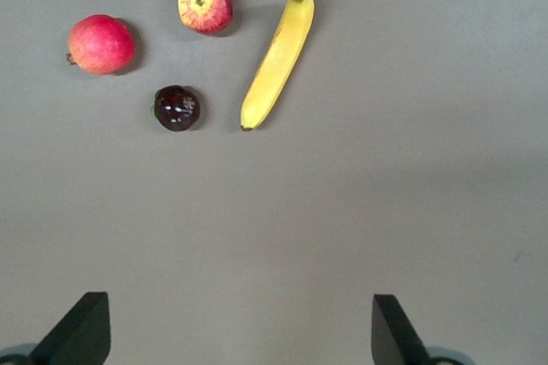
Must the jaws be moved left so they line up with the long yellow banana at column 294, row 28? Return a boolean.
false
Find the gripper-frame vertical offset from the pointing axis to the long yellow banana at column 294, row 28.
up 6.9 inches
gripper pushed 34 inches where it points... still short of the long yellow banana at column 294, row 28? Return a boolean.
false
